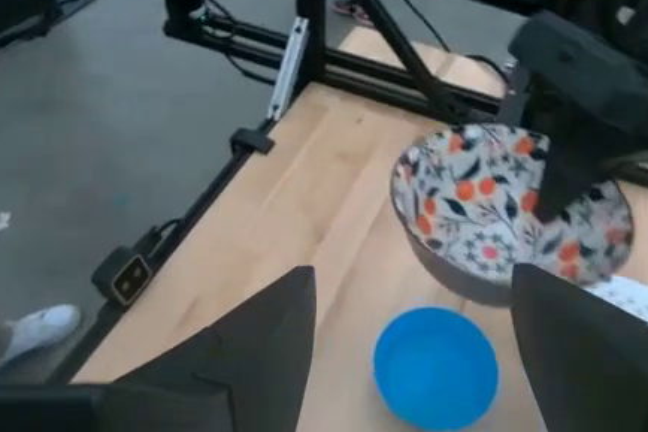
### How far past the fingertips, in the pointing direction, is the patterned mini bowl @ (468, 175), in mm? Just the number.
184

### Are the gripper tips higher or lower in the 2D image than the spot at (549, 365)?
higher

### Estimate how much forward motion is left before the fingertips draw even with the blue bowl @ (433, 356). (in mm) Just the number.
321

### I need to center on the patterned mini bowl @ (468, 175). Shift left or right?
right

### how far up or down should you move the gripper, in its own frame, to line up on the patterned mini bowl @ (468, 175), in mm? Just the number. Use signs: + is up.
-32

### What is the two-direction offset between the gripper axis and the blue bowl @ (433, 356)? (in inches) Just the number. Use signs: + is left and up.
-2.1, -10.7

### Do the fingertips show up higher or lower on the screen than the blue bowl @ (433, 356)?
higher

